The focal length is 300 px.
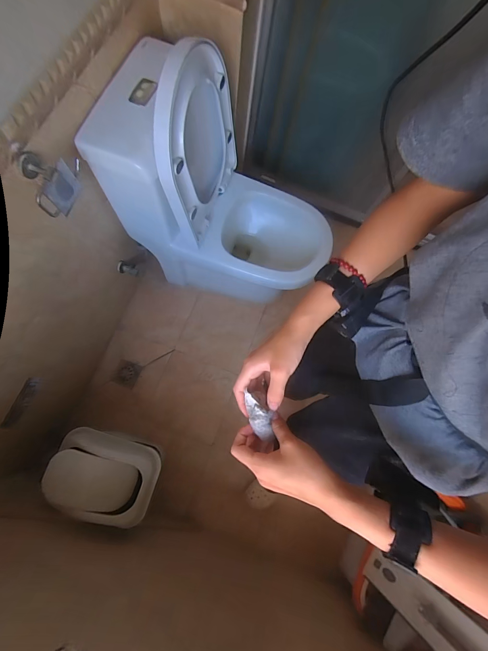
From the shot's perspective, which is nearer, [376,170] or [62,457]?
[62,457]

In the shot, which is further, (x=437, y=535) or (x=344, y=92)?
(x=344, y=92)

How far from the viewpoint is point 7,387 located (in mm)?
793

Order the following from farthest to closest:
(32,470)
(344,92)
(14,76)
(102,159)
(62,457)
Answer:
(344,92)
(32,470)
(62,457)
(102,159)
(14,76)

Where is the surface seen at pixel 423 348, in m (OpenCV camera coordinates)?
(0.169, 0.022, 0.286)

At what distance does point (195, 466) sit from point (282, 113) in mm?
1488

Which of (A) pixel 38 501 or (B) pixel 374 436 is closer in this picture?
(B) pixel 374 436

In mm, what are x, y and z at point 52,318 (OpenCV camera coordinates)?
(-550, -21, 872)

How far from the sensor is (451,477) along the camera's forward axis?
0.358m

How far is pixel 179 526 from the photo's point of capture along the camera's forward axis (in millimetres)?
1070

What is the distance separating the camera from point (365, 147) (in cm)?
134.6

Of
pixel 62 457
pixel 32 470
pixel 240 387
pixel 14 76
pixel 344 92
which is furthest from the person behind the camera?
pixel 344 92

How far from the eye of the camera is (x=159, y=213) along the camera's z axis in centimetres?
85.4

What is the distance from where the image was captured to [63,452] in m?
0.786

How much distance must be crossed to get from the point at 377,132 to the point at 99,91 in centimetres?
112.5

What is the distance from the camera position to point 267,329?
132.2 cm

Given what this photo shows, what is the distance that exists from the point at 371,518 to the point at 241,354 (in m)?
1.035

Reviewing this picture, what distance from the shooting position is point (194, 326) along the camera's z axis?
4.507ft

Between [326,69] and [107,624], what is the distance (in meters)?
1.924

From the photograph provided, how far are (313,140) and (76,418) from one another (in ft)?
4.903

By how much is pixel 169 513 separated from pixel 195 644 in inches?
20.56

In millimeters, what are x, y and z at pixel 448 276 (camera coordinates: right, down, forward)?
(156, -37, 232)

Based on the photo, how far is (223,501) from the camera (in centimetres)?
114.6
